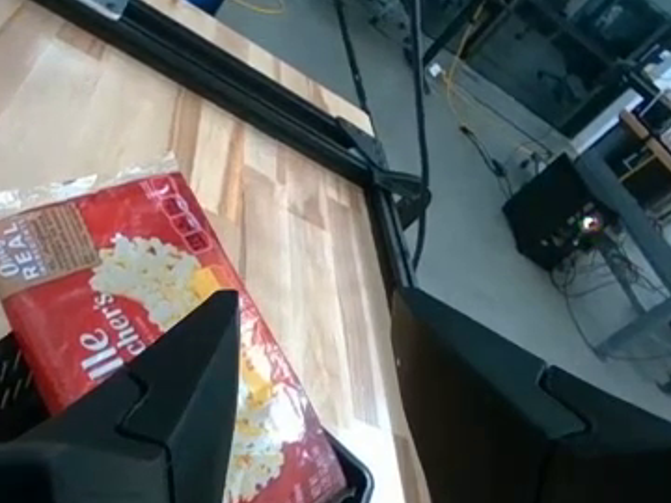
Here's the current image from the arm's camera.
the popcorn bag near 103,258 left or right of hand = Left
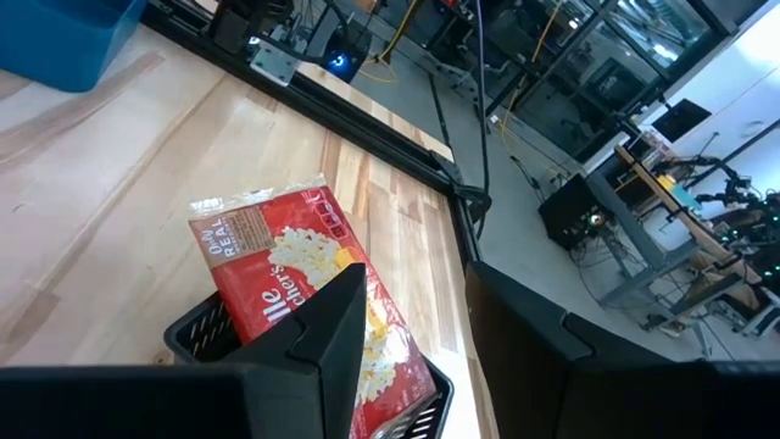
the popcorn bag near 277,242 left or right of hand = Left
